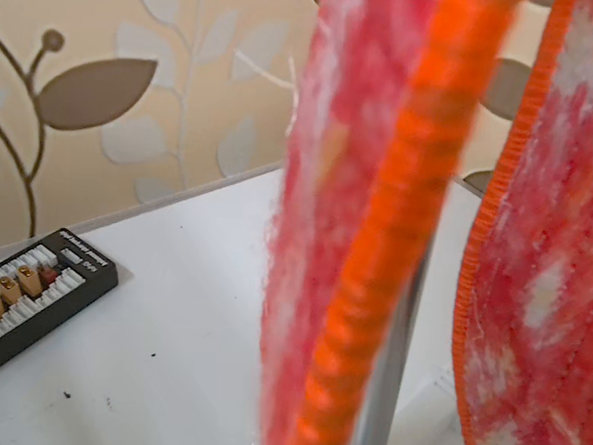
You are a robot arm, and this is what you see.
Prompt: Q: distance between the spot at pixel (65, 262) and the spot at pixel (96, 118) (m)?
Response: 0.147 metres

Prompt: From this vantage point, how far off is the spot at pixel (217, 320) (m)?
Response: 0.383 metres

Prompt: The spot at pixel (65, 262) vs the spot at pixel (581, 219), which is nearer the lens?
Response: the spot at pixel (581, 219)

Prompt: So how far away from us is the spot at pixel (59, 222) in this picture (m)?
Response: 0.507 metres

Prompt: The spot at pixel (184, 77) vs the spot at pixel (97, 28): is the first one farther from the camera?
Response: yes

